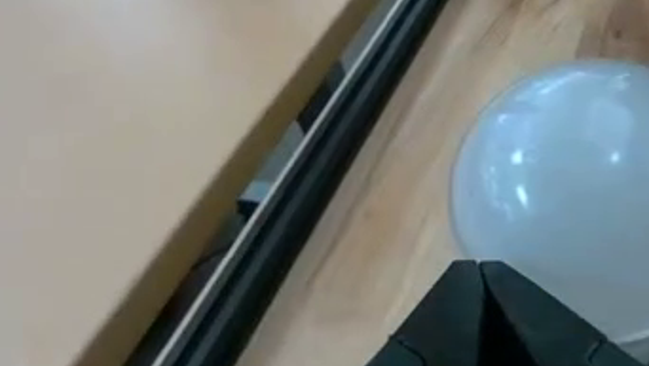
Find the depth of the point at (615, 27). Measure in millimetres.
350 millimetres

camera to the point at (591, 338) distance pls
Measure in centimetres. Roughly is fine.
7 centimetres

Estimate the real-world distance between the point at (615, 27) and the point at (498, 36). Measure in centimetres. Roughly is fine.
7 centimetres

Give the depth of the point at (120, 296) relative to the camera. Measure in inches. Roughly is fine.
13 inches

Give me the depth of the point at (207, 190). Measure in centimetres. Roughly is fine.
36 centimetres

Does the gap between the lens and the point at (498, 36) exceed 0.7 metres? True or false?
False

